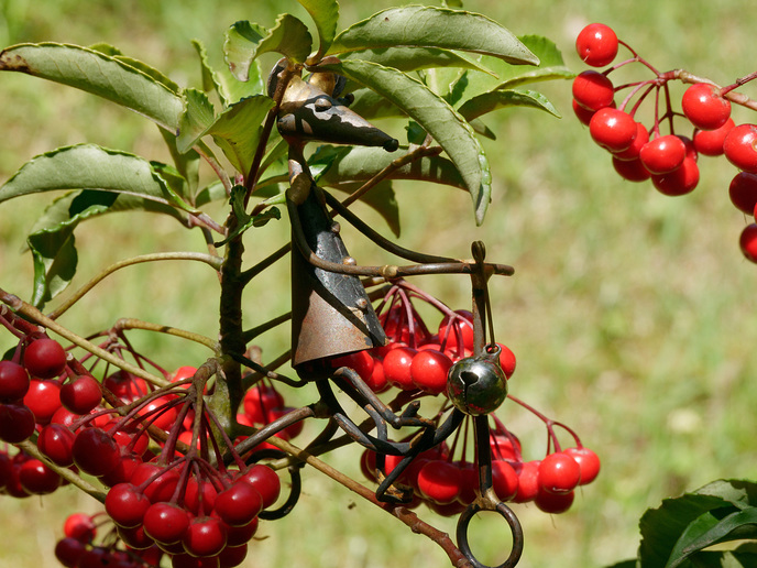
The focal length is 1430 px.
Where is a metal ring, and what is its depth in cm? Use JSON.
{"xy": [515, 541], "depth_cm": 28.3}
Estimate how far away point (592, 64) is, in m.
0.327
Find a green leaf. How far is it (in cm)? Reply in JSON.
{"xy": [90, 76], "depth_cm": 30.5}
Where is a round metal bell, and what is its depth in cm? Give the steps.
Pixel: (476, 383)
Edges: (464, 413), (497, 348)
Apparent size = sqrt((497 - 464)^2 + (413 - 348)^2) = 73 px
Actual size ≈ 1.4 cm
Distance from the camera = focal length * actual size / apparent size = 1430 * 1.4 / 73 = 27.4 cm
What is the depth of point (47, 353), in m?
0.288
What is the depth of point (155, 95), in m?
0.312
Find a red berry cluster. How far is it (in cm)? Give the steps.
Pixel: (506, 474)
Edges: (368, 477), (596, 474)
Apparent size = sqrt((596 - 368)^2 + (477 - 474)^2) = 228 px
Actual size ≈ 5.2 cm
Distance from the camera = focal length * actual size / apparent size = 1430 * 5.2 / 228 = 32.6 cm
